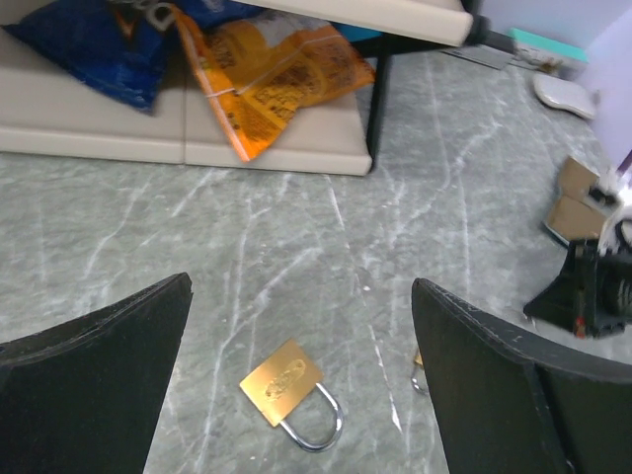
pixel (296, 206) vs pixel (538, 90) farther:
Pixel (538, 90).
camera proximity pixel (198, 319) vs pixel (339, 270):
Pixel (198, 319).
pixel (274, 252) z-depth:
17 inches.
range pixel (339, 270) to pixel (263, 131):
7 inches.
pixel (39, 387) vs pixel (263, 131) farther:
Pixel (263, 131).
